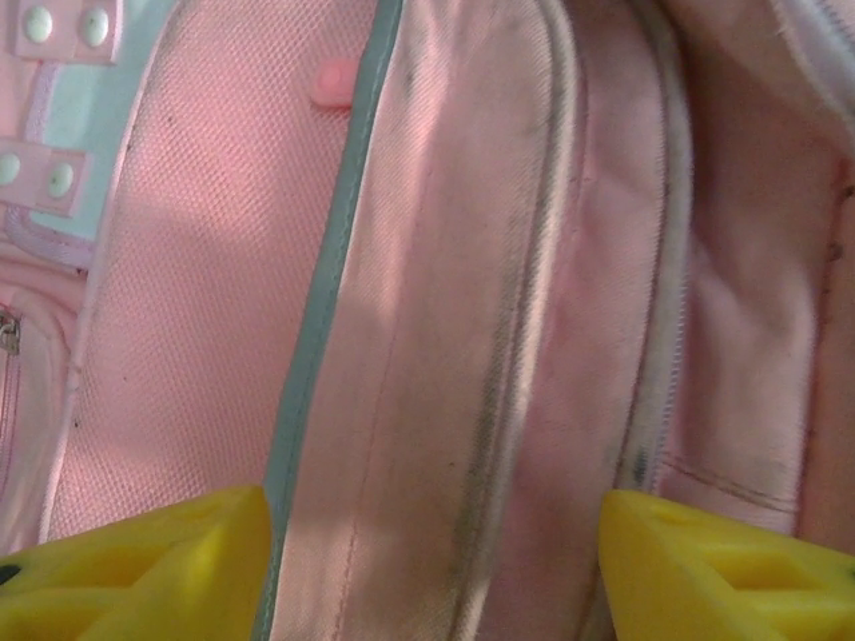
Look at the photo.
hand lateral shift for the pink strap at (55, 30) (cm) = 15 to the left
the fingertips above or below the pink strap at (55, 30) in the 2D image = below
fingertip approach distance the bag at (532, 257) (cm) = 3
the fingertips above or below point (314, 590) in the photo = above
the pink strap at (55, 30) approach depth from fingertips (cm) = 16
